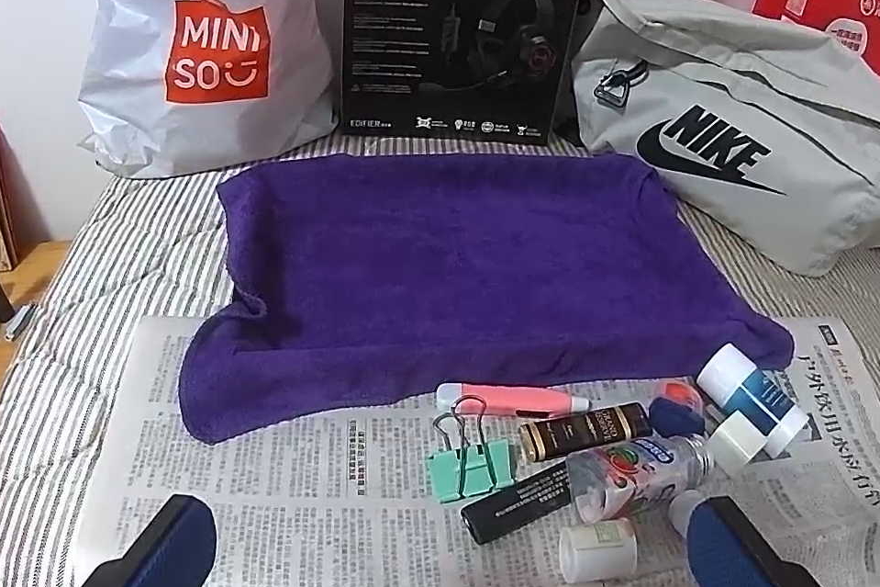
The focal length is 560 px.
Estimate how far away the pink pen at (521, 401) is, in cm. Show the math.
Physical size ~ 9.1 cm
Edges: (436, 397), (590, 405)
Apparent size = sqrt((590 - 436)**2 + (405 - 397)**2) = 154 px
Depth = focal length * physical size / apparent size = 560 * 9.1 / 154 = 33.1 cm
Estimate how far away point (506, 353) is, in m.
0.324
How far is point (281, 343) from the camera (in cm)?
33.8
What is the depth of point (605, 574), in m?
0.246
